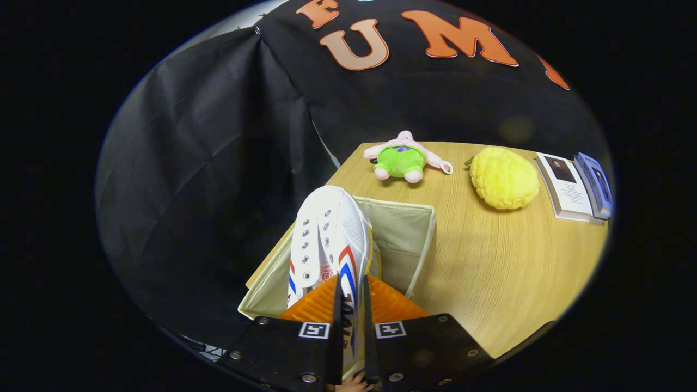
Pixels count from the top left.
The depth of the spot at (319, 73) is 0.64 m.
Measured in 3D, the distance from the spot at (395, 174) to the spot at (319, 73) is 0.72 m.
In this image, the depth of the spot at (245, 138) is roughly 0.67 m.
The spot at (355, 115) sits 0.78 m from the camera.
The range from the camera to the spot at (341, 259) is 0.14 m.
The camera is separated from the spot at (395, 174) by 0.45 m.
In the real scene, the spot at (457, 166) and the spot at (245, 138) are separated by 0.86 m, point to point.
